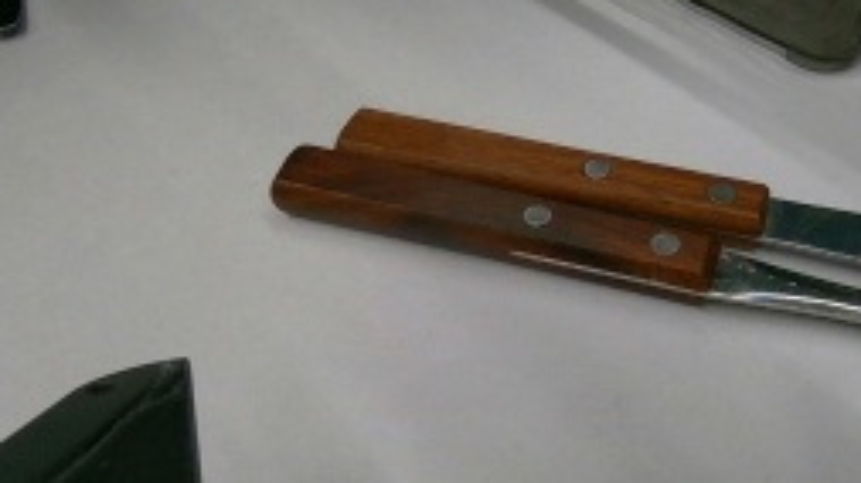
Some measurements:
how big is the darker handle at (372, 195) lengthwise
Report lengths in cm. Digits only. 9.5
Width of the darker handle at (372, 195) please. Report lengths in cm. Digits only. 1.5
